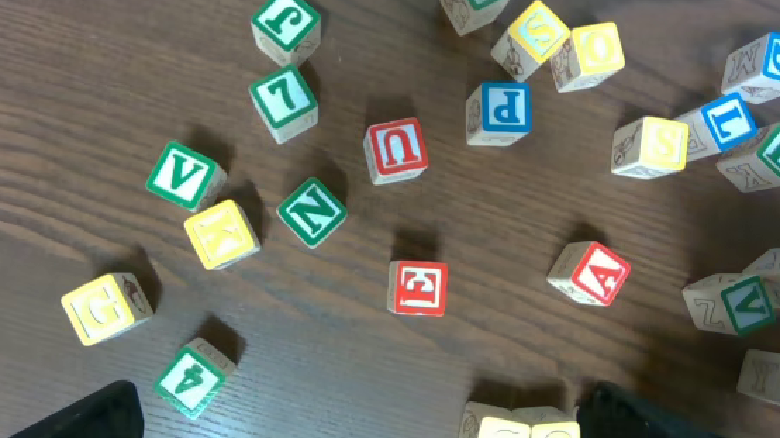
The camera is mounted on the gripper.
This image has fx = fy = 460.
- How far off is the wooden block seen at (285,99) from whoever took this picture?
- It's roughly 25.8 centimetres from the lens.
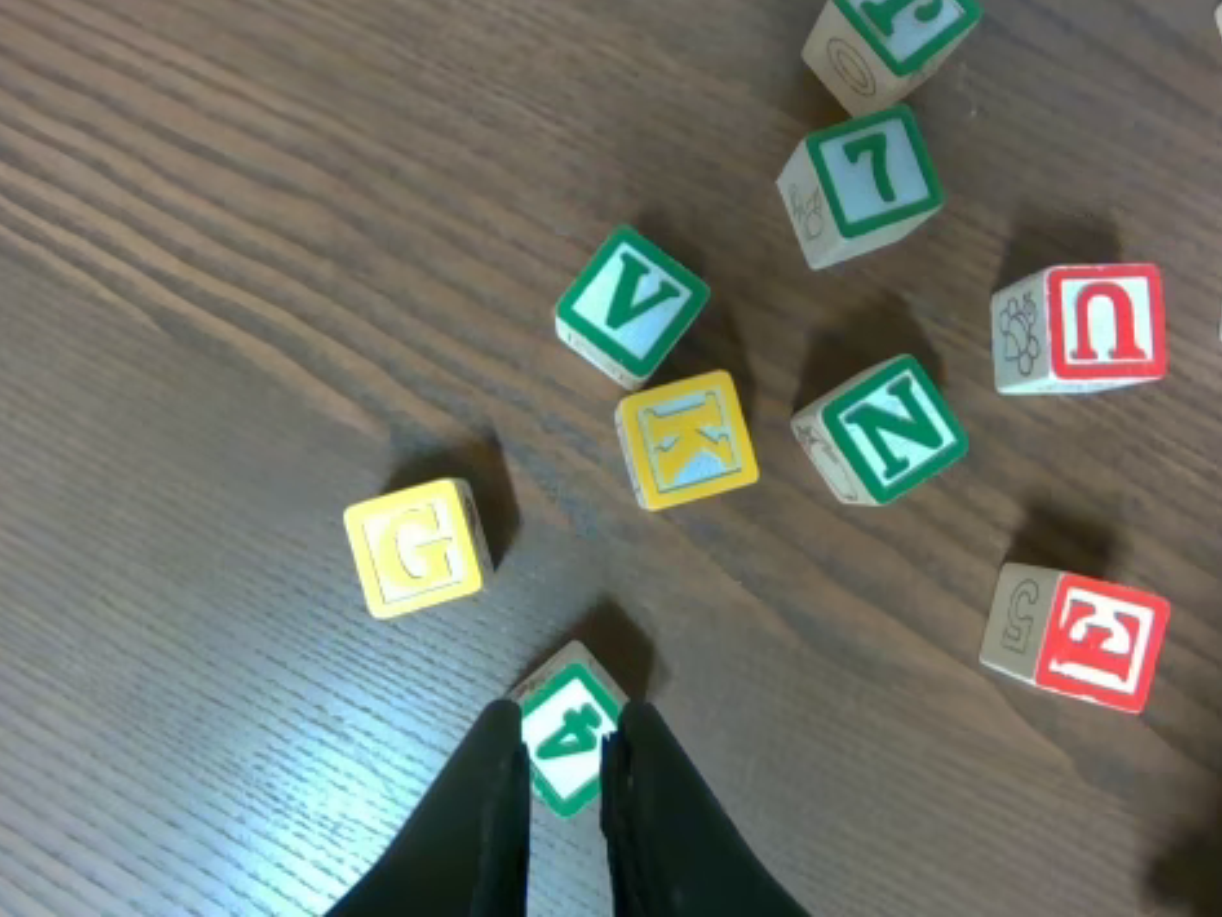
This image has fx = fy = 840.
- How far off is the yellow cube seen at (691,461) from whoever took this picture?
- It's roughly 21.4 centimetres from the lens.
